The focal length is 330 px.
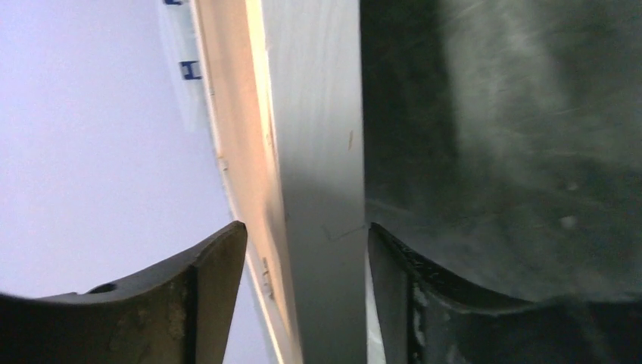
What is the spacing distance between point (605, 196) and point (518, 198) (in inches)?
0.97

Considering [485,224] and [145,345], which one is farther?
[485,224]

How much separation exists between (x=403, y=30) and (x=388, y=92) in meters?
0.028

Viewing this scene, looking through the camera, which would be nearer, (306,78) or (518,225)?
(306,78)

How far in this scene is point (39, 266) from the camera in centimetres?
50.7

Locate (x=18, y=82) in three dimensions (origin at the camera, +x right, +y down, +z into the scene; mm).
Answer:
(-494, -166, 530)

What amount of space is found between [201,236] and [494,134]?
0.581 meters

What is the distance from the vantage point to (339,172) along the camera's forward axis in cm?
8.3

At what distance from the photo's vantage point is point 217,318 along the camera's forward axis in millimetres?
100

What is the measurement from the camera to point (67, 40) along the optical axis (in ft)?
1.858

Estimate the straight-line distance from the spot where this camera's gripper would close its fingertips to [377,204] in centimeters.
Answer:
5.2

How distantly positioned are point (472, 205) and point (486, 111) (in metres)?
0.036

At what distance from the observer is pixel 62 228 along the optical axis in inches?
20.68

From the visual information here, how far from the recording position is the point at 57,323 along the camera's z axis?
4.3cm

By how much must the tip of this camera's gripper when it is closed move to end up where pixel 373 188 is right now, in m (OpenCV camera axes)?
(0.036, -0.015, 0.035)

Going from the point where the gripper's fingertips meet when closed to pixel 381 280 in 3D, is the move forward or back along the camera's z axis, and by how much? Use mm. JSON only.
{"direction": "back", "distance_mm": 44}

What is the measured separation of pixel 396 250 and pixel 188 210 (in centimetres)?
57.2

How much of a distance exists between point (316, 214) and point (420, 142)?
79 mm

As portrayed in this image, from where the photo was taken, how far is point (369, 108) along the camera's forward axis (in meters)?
0.171

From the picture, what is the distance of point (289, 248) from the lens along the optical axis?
0.087 meters

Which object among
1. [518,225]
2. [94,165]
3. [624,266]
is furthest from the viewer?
[94,165]

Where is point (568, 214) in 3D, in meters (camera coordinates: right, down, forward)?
(0.075, 0.009, 0.097)

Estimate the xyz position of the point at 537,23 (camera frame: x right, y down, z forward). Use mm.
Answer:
(62, -46, 93)

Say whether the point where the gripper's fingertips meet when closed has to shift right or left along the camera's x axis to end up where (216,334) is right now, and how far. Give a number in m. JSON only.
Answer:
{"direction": "left", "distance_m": 0.026}

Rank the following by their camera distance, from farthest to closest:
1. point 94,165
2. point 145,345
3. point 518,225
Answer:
point 94,165
point 518,225
point 145,345

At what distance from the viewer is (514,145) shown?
0.107 metres

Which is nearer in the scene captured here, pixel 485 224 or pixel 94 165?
pixel 485 224
